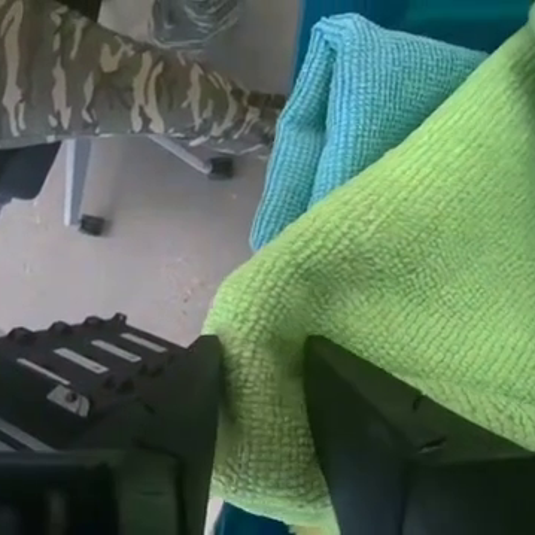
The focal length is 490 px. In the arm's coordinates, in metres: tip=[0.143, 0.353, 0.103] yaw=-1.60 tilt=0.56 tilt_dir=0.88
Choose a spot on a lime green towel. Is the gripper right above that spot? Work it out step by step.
Lime green towel: pixel (261, 370)
Going straight down, the gripper lands at: (261, 351)
Offset right in the picture ≈ 0.003 m
Offset up in the picture ≈ -0.003 m
Picture right, in the arm's axes = (cos(yaw), sin(yaw)) = (cos(-1.60), sin(-1.60)) = (-0.029, -1.000)
Picture up, in the arm's axes = (-sin(yaw), cos(yaw)) = (1.000, -0.029)
Move = offset right * picture right + offset up * picture up = 0.003 * (-0.029, -1.000) + (-0.003) * (1.000, -0.029) = (-0.003, -0.003) m
New position = tip + move = (0.143, 0.353) + (-0.003, -0.003) = (0.140, 0.350) m
Distance to move = sqrt((-0.003)^2 + (-0.003)^2) = 0.004 m
Lined up (within 0.02 m)? 0.004 < 0.02, so yes
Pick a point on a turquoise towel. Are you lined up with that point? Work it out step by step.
Turquoise towel: pixel (334, 102)
Going straight down, the gripper lands at: (261, 351)
Offset right in the picture ≈ 0.008 m
Offset up in the picture ≈ 0.065 m
Picture right, in the arm's axes = (cos(yaw), sin(yaw)) = (cos(-1.60), sin(-1.60)) = (-0.029, -1.000)
Picture up, in the arm's axes = (-sin(yaw), cos(yaw)) = (1.000, -0.029)
Move = offset right * picture right + offset up * picture up = 0.008 * (-0.029, -1.000) + 0.065 * (1.000, -0.029) = (0.065, -0.010) m
New position = tip + move = (0.143, 0.353) + (0.065, -0.010) = (0.208, 0.343) m
Distance to move = sqrt(0.065^2 + (-0.010)^2) = 0.066 m
Lined up (within 0.02 m)? 0.066 >= 0.02, so no
